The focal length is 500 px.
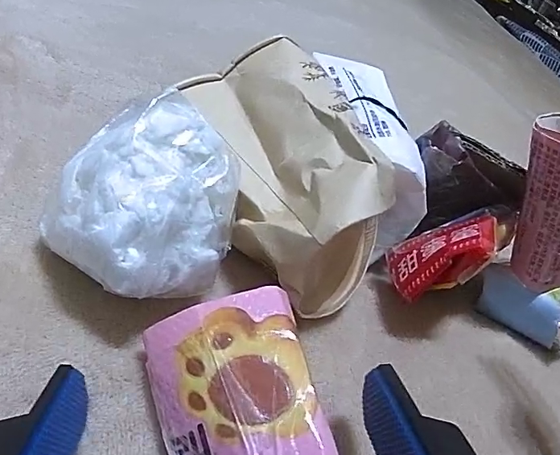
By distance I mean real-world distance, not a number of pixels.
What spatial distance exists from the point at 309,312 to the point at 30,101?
136 millimetres

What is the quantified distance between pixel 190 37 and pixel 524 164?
262mm

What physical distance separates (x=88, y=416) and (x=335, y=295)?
0.271 ft

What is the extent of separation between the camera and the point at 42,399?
0.300 ft

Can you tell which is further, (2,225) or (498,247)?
(498,247)

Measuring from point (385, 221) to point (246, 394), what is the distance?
0.309 ft

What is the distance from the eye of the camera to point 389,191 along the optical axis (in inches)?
5.63

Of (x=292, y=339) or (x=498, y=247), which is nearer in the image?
(x=292, y=339)

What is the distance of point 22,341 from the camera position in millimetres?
115

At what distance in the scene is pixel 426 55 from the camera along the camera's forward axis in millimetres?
449

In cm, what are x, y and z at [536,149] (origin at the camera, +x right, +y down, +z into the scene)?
(9.4, -2.9, 16.4)

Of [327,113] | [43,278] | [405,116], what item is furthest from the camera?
[405,116]

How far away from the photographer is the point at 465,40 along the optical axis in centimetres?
69.4

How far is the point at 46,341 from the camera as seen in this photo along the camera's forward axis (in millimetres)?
118

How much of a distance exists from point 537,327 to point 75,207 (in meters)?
0.175

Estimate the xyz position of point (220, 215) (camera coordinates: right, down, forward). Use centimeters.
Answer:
(-1.6, -0.3, 13.4)

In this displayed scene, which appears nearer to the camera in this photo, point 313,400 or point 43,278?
point 313,400

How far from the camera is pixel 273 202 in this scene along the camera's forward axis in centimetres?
14.6

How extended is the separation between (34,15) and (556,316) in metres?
0.290

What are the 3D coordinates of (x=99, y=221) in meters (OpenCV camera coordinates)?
(-0.043, -0.002, 0.114)

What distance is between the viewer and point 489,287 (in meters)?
0.190

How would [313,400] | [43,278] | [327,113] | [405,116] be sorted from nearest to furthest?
[313,400] → [43,278] → [327,113] → [405,116]

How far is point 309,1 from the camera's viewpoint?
440 millimetres
